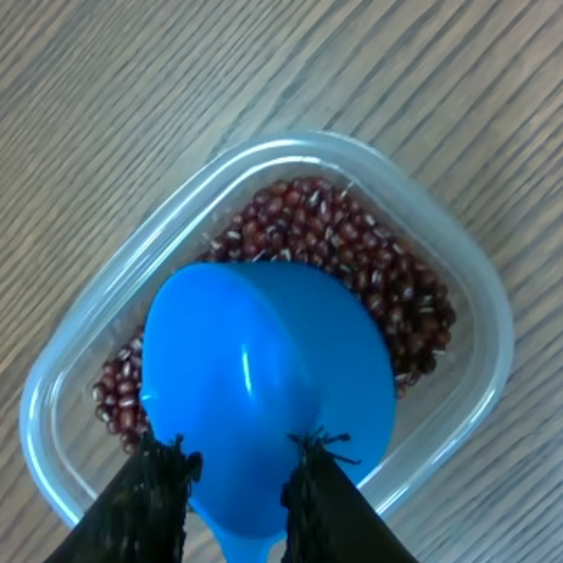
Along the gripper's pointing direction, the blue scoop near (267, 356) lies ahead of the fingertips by 5cm.
